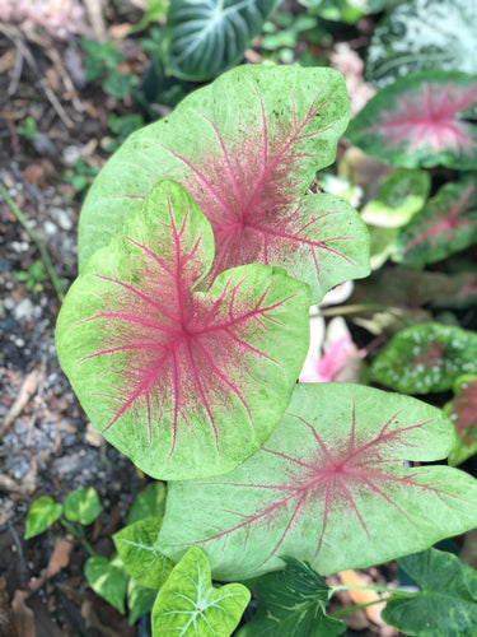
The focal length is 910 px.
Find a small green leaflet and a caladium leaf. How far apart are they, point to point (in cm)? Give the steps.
Small green leaflet: pixel (143, 553), depth ≈ 65.6 cm
Caladium leaf: pixel (181, 344), depth ≈ 58.1 cm
Offset in the image plane ≈ 15.6 cm
Depth offset = 65.6 - 58.1 = 7.5 cm
Distance = sqrt(offset in the image plane^2 + depth offset^2) = sqrt(15.6^2 + 7.5^2) = 17.3 cm
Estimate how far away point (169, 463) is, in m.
0.568
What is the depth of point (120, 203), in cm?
61.2
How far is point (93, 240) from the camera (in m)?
0.620
